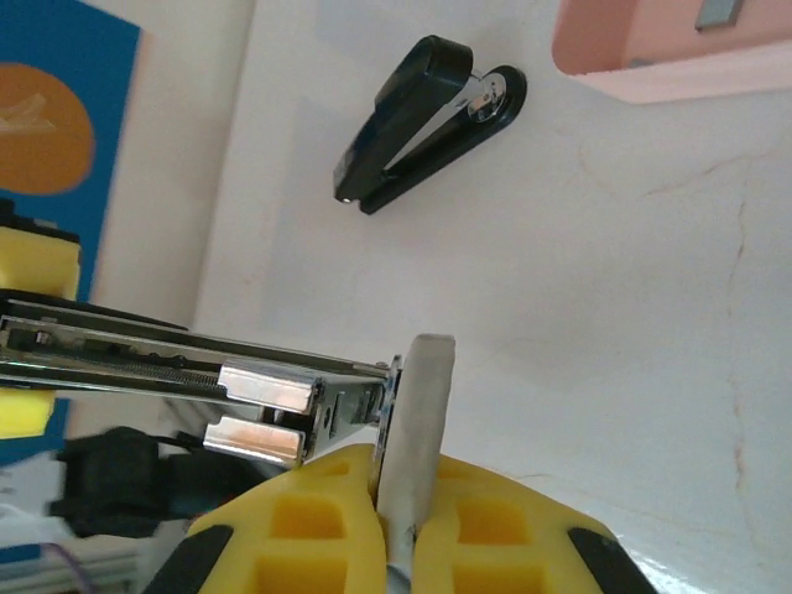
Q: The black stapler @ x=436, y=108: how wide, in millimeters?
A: 61 mm
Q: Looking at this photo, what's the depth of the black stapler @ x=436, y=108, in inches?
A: 10.4 in
